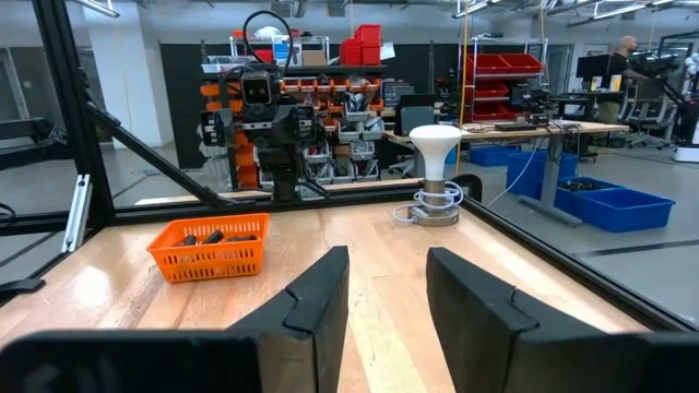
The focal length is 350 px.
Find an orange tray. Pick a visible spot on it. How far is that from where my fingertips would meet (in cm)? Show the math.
Where the fingertips would meet: at (385, 257), depth ≈ 10.9 cm
Orange tray: at (222, 260), depth ≈ 47.4 cm
Forward = object depth - fingertip depth = 47.4 - 10.9 = 36.5 cm
Right of the fingertips ≈ -18.5 cm
Down from the fingertips ≈ 6.7 cm
Distance = √(forward² + right² + down²) = √(36.5² + (-18.5)² + 6.7²) = 41.5 cm
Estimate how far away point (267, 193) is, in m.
0.82
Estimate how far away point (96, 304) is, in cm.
43.3
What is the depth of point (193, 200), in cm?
77.5
